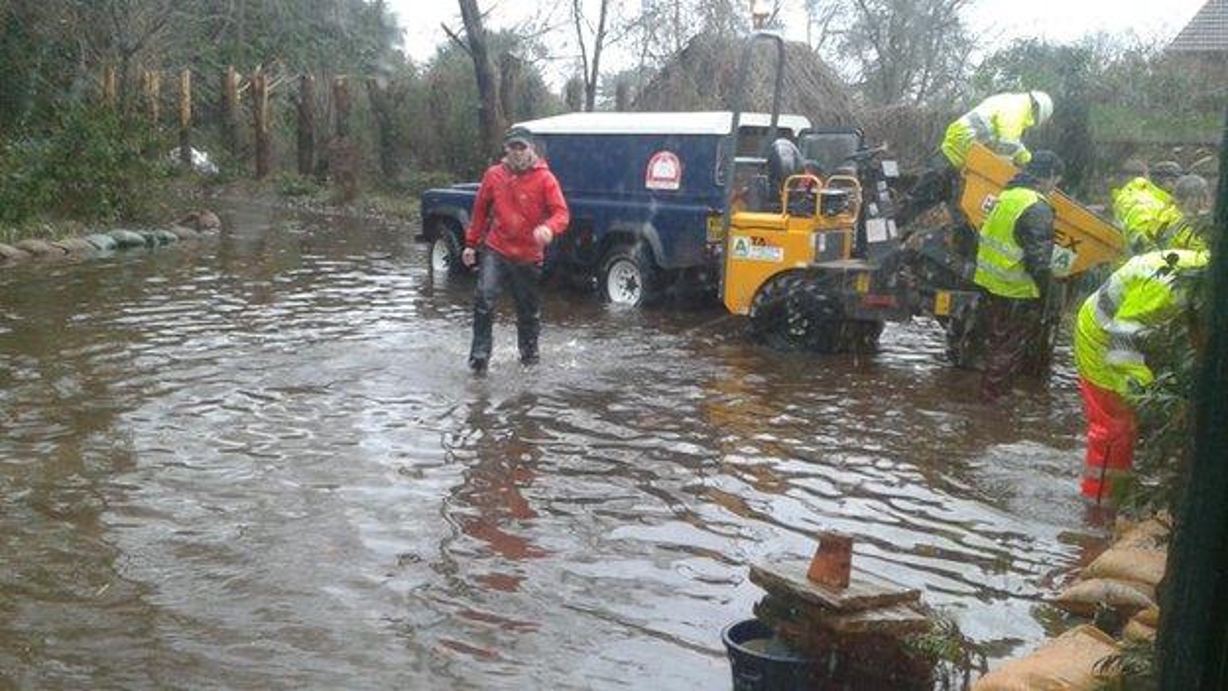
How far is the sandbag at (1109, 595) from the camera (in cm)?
482.8
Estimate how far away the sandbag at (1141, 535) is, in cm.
520.3
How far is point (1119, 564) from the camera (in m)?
4.96
